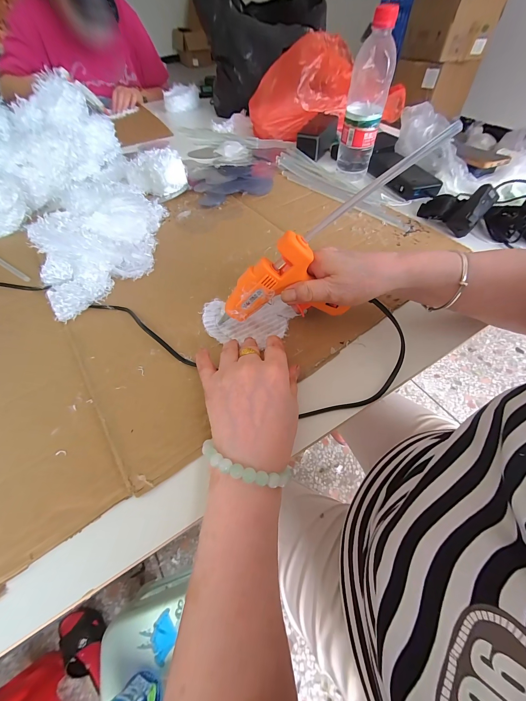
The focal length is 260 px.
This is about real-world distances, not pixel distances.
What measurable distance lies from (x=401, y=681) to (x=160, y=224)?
56.3cm

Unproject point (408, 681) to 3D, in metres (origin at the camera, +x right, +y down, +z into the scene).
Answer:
(0.066, 0.149, 0.118)

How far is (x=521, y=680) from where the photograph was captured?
100 millimetres

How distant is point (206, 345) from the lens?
30.5cm

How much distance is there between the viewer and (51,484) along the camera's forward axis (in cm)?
23.0

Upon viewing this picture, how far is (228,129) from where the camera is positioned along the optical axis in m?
0.725

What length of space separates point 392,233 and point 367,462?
0.396 meters

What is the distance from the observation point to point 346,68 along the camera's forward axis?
1.941ft

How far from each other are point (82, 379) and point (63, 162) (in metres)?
0.494

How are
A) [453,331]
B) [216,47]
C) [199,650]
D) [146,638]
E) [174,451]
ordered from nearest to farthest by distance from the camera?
[199,650], [174,451], [453,331], [146,638], [216,47]

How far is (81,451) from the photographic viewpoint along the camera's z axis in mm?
245

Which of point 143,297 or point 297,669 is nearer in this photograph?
point 143,297

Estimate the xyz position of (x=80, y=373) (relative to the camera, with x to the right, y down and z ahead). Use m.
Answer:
(-0.205, 0.026, 0.293)

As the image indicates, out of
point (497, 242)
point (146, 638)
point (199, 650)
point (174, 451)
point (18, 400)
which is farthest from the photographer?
point (146, 638)

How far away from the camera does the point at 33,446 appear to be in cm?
24.7

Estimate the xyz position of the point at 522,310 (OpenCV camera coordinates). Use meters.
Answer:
(0.260, -0.040, 0.262)

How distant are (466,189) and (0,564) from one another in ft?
2.602

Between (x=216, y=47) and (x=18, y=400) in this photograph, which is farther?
(x=216, y=47)

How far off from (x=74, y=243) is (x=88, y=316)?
0.096m

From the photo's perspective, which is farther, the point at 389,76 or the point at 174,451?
the point at 389,76

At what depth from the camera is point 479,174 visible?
1.617ft

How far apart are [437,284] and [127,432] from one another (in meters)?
0.337

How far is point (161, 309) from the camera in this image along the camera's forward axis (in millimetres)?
341
